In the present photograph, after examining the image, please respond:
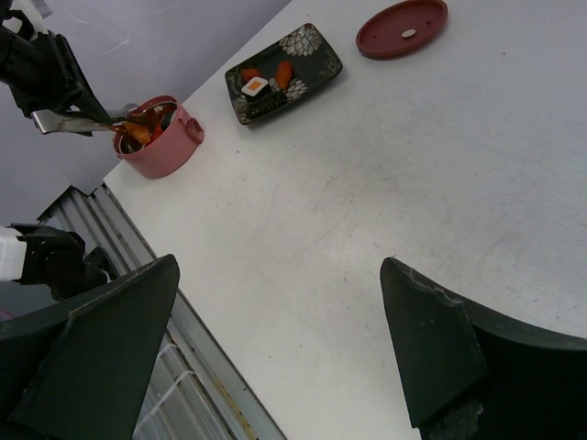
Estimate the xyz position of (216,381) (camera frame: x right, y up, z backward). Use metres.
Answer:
(-0.088, -0.179, -0.409)

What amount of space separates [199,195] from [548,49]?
0.526 m

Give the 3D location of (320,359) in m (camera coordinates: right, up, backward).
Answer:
(0.028, -0.139, -0.371)

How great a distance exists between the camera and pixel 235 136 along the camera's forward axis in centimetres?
62.6

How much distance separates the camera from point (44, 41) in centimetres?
42.9

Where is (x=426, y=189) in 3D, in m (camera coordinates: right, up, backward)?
(0.157, 0.043, -0.423)

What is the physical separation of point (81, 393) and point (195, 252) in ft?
1.472

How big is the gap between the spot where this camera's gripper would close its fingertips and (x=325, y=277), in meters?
0.276

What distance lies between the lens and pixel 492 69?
47.5cm

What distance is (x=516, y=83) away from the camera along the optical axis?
44.8 centimetres

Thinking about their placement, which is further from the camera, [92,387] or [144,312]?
[144,312]

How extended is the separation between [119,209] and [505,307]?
634 mm

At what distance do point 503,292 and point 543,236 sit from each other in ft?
0.229

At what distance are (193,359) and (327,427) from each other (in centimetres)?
18.5

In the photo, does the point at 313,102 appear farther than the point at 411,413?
Yes

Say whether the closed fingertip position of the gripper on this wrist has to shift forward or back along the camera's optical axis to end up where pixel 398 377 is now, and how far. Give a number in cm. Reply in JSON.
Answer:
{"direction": "forward", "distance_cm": 18.5}

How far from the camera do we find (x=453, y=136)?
1.462ft

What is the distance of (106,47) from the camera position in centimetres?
66.5

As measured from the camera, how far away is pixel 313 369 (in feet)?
1.212

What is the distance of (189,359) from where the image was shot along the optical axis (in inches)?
17.27

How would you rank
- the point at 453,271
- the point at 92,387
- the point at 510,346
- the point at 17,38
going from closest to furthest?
the point at 510,346, the point at 92,387, the point at 453,271, the point at 17,38

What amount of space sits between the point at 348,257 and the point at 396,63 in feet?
1.091

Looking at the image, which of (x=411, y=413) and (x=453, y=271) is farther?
(x=453, y=271)

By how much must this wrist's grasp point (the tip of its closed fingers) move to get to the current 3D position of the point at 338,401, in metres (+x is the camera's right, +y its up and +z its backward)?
(0.050, -0.153, -0.195)

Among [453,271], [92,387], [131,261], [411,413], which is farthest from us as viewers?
[131,261]

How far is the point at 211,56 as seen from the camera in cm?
80.0

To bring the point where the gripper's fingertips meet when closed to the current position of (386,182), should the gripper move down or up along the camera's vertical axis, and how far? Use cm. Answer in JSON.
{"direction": "up", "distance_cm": 7.0}
